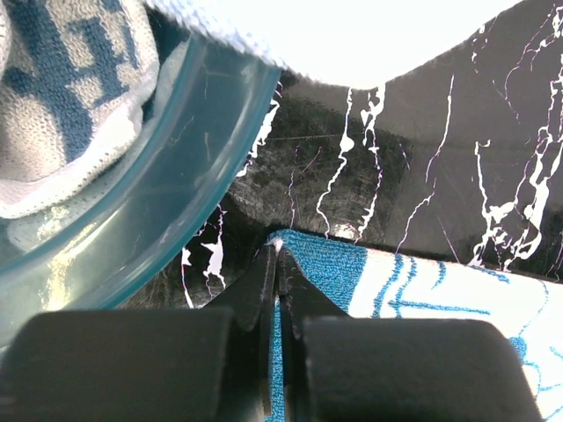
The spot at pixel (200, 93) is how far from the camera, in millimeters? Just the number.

64

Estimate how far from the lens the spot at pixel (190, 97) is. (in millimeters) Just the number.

65

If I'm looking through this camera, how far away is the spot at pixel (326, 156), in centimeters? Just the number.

15.7

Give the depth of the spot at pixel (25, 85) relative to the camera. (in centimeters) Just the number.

9.0

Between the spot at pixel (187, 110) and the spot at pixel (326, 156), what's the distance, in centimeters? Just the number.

10.0

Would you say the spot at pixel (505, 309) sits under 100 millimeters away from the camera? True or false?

false

